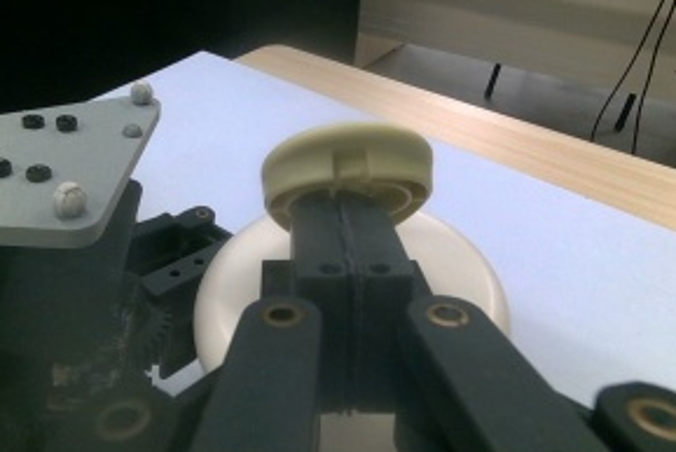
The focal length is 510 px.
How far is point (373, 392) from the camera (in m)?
0.078
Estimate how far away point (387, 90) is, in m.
0.492
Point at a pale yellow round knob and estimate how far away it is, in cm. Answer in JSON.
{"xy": [349, 167], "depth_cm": 9.9}
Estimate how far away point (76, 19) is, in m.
0.754
